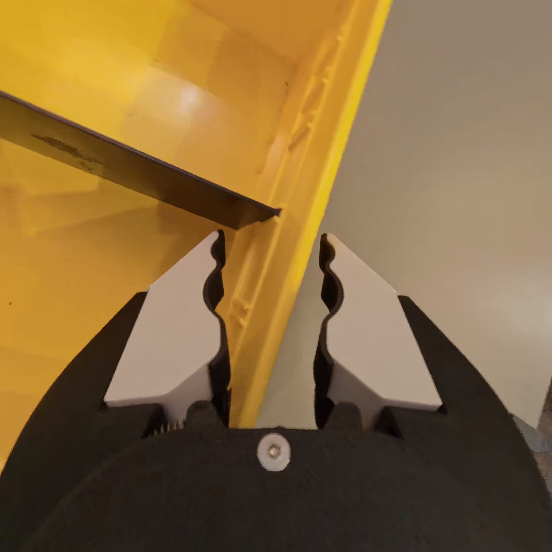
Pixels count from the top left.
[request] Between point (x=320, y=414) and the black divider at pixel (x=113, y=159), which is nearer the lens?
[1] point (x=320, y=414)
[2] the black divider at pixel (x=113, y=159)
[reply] 2
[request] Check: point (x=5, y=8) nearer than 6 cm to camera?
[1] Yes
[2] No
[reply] 2
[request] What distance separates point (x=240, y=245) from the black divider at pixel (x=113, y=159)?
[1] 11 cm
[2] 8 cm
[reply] 2
